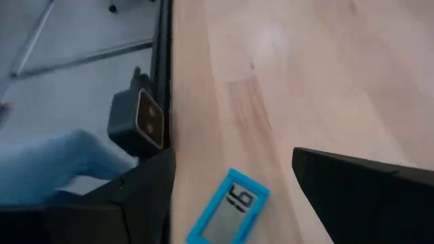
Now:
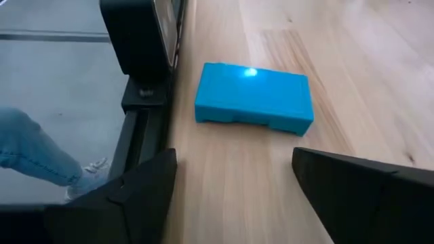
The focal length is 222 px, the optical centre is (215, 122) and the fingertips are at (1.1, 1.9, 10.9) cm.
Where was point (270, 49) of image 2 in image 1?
[235, 105]
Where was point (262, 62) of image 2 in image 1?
[228, 119]
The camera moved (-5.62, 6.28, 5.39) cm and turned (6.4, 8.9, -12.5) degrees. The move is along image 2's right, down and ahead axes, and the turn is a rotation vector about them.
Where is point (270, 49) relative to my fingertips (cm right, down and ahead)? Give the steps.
In image 1: (235, 105)
Lens distortion: small
With the camera's turn undone = (235, 105) rotated by (-6.4, -8.9, 12.5) degrees = (201, 131)
Disparity in y = 131 - 49 = 82 px
Pixels from centre = 131 - 122 = 9 px
Depth = (focal length * move down - pixels from centre * move ahead) / disparity = (222 * 6.28 - 9 * 5.39) / 82 = (1394.16 - 48.51) / 82 = 1345.65 / 82 = 16.4 cm
Right of the camera = (x - centre x) * depth / focal length = (270 - 215) * 16.4 / 222 = 4.1 cm
Down from the camera = (y - centre y) * depth / focal length = (49 - 122) * 16.4 / 222 = -5.4 cm
From the fingertips = (right, down, depth) - fingertips = (4.1, -5.4, 16.4) - (1.1, 1.9, 10.9) = (3.0, -7.3, 5.5) cm
Between the fingers? no
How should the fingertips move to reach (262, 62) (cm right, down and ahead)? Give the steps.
In image 1: (228, 119)
Lens distortion: small
With the camera's turn undone = (228, 119) rotated by (-6.4, -8.9, 12.5) degrees = (191, 143)
Disparity in y = 143 - 62 = 81 px
Pixels from centre = 143 - 122 = 21 px
Depth = (focal length * move down - pixels from centre * move ahead) / disparity = (222 * 6.28 - 21 * 5.39) / 81 = (1394.16 - 113.19) / 81 = 1280.97 / 81 = 15.8 cm
Right of the camera = (x - centre x) * depth / focal length = (262 - 215) * 15.8 / 222 = 3.3 cm
Down from the camera = (y - centre y) * depth / focal length = (62 - 122) * 15.8 / 222 = -4.3 cm
From the fingertips = (right, down, depth) - fingertips = (3.3, -4.3, 15.8) - (1.1, 1.9, 10.9) = (2.2, -6.2, 4.9) cm
Between the fingers? no
